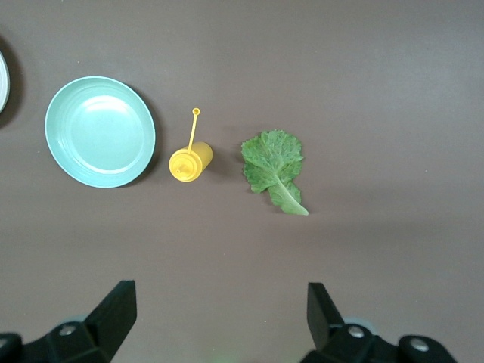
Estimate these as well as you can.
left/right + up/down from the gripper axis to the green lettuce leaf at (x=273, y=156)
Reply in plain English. Aligning the claw with the green lettuce leaf at (x=273, y=156) in the end effector's frame takes 6.8 cm right and 6.3 cm up.
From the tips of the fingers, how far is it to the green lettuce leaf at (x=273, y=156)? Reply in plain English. Close to 39.3 cm.
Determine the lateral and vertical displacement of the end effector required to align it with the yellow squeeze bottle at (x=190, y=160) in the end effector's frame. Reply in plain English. It's 6.0 cm left and 6.2 cm up in the gripper's frame.
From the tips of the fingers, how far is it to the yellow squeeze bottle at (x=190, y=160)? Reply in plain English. Close to 26.5 cm.
